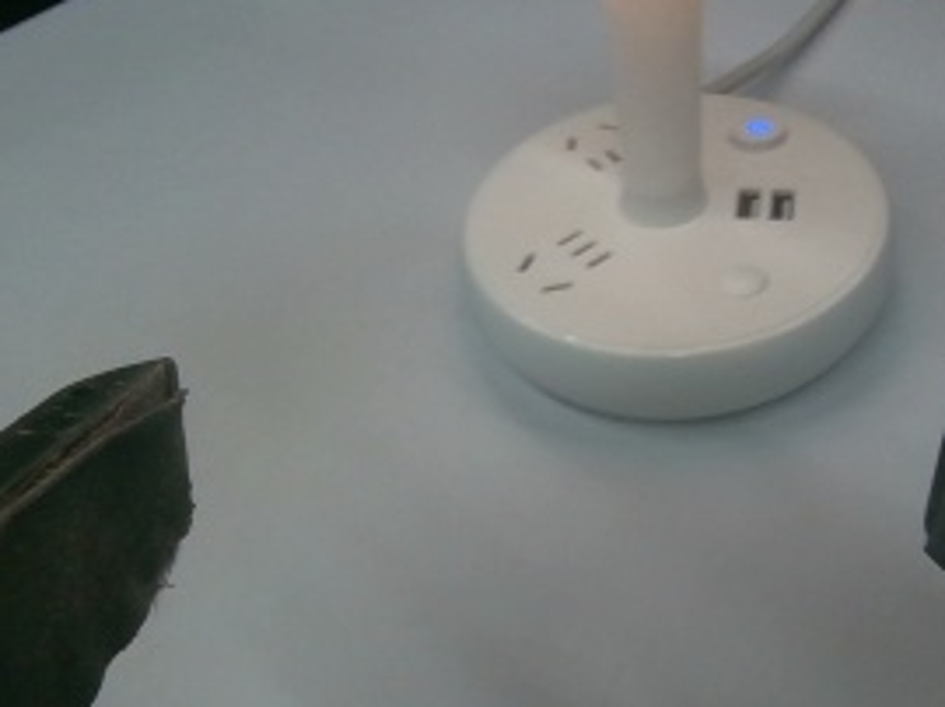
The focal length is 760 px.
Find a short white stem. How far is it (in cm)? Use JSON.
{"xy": [652, 68], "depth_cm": 17.6}
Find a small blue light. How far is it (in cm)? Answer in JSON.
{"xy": [754, 131], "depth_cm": 22.3}
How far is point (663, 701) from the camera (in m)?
0.154
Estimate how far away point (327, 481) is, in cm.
20.8
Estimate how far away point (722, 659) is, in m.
0.157
